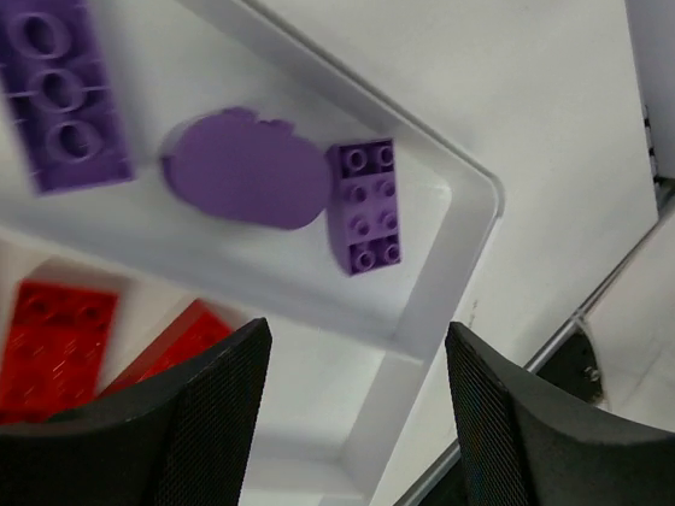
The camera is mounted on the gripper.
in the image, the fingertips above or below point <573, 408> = Above.
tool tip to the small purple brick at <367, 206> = 0.084 m.
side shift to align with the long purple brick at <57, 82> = 0.094 m to the left.
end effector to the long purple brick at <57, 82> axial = 0.056 m.
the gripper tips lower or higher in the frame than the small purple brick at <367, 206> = Lower.
